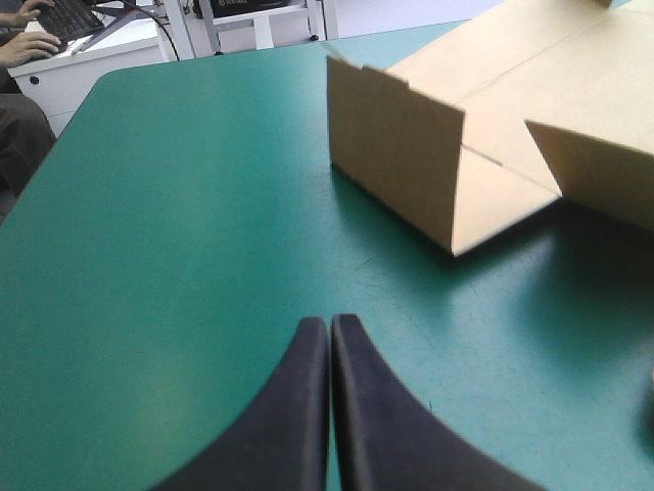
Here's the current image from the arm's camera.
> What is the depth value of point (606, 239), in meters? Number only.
0.368
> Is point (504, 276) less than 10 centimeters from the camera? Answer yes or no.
no
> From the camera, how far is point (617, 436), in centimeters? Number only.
26.4
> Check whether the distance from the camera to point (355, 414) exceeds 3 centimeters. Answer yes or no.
yes
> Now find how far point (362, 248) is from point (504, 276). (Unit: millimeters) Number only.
104
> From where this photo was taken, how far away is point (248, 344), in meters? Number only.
0.334
